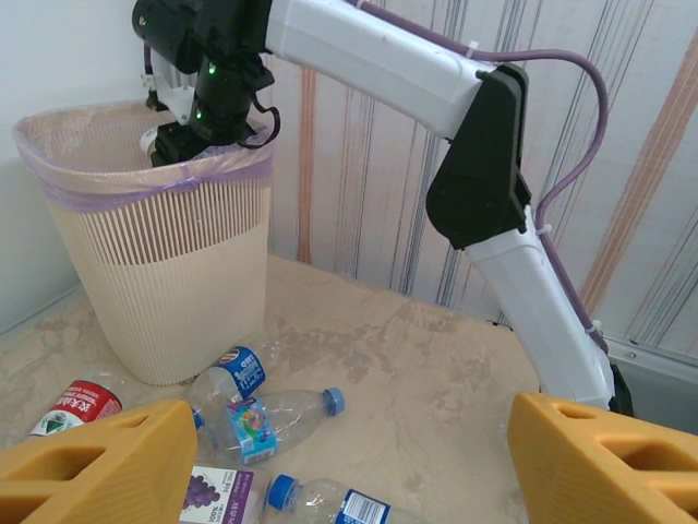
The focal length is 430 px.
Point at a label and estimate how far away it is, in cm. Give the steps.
Position in the image: (248, 419)
Endpoints: (244, 401), (262, 458)
Apparent size = sqrt((262 - 244)^2 + (458 - 401)^2) = 60 px
Physical size: about 6.5 cm
Depth = focal length * physical size / apparent size = 430 * 6.5 / 60 = 46.6 cm
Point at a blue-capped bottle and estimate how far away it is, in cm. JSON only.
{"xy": [321, 501], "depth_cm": 39.8}
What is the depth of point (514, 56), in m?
0.35
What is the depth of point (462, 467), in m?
0.48
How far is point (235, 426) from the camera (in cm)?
45.0
